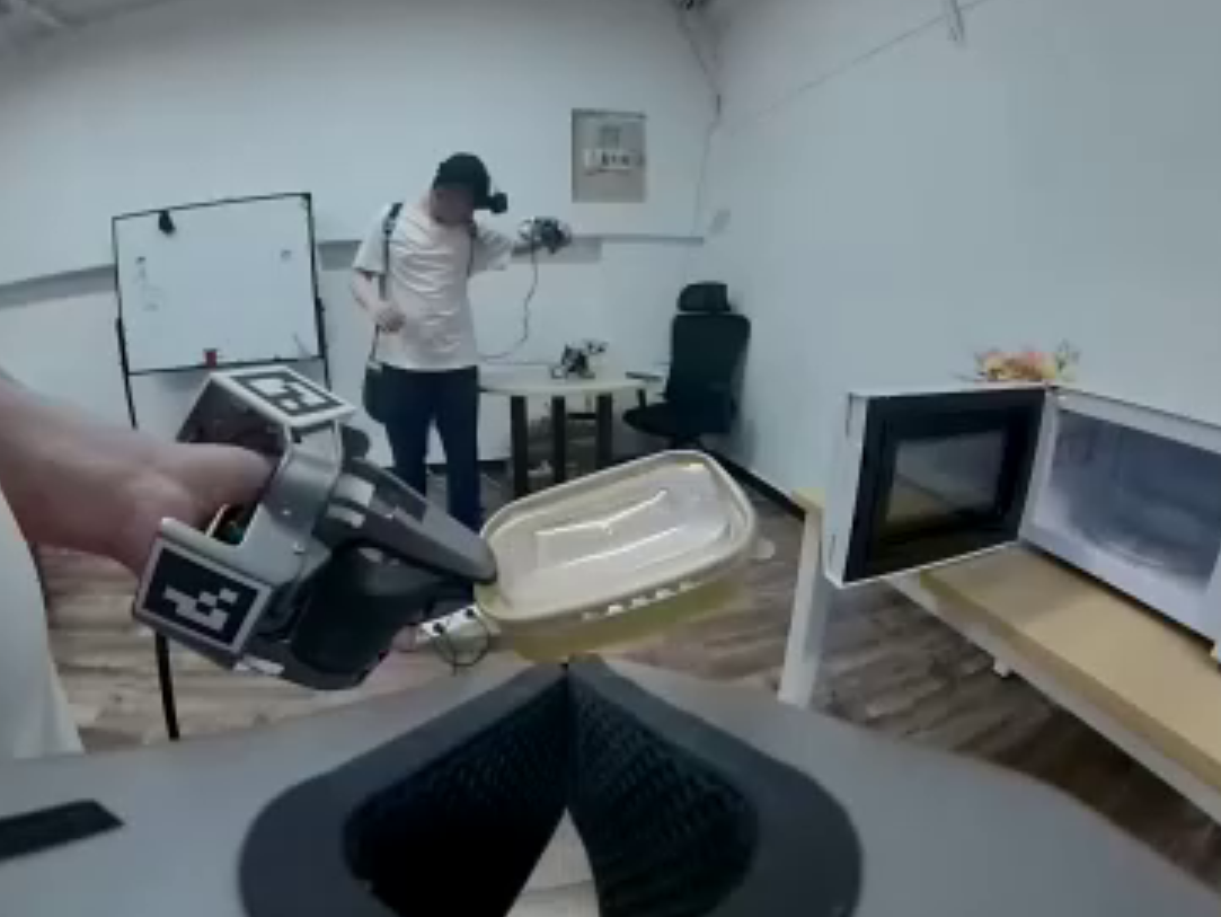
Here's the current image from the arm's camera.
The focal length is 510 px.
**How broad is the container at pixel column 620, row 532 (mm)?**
165mm

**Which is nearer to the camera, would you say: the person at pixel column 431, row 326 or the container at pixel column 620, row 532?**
the container

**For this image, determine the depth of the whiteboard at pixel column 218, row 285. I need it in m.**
2.349m

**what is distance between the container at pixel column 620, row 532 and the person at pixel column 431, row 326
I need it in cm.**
161.6cm

